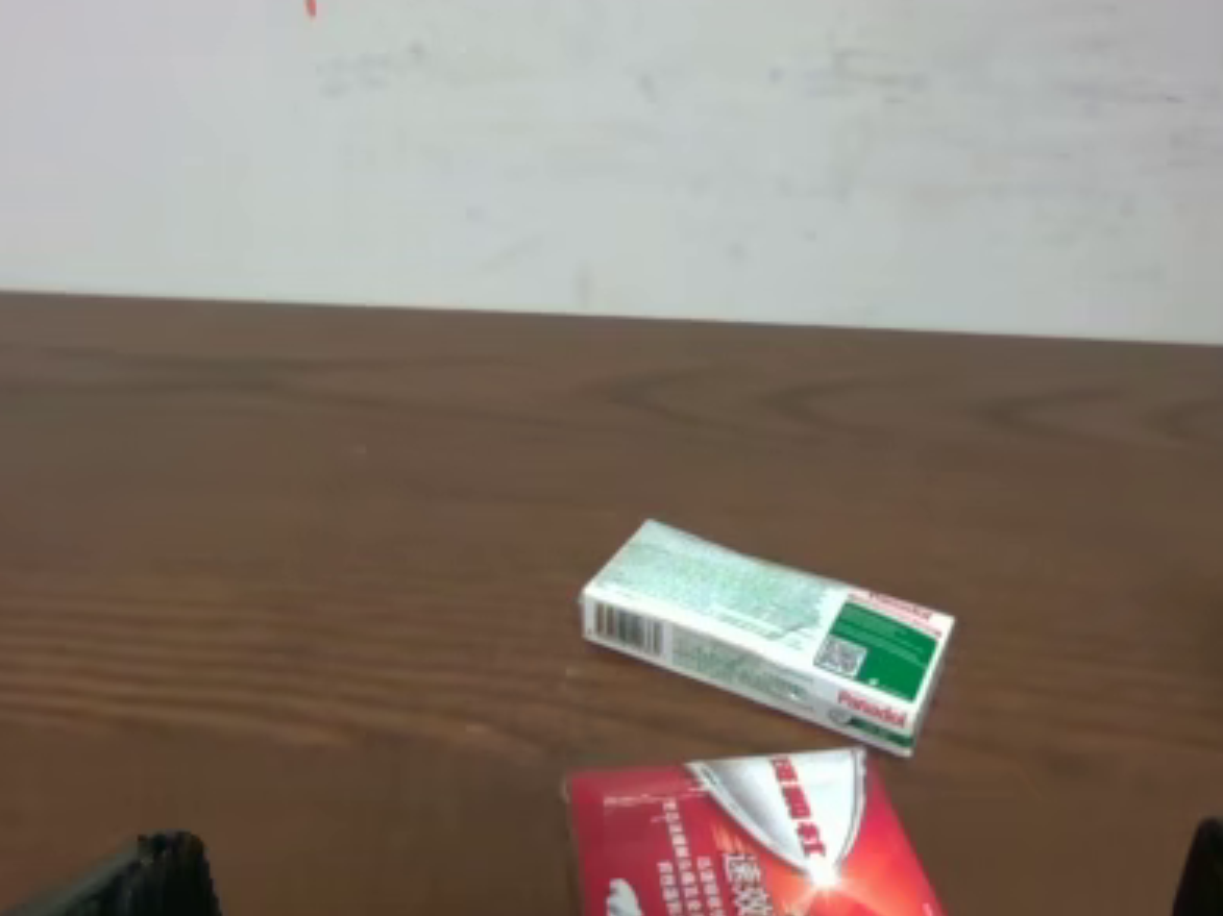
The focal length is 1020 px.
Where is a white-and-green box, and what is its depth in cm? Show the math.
Location: (796, 639)
Opposite edges: (598, 576), (933, 687)
Span in the image = sqrt((933 - 598)^2 + (687 - 576)^2) = 353 px
Real span ≈ 11.7 cm
Distance from the camera = focal length * real span / span in the image = 1020 * 11.7 / 353 = 33.8 cm
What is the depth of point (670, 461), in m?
0.48
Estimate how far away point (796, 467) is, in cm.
47.7
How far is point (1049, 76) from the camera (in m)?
0.52
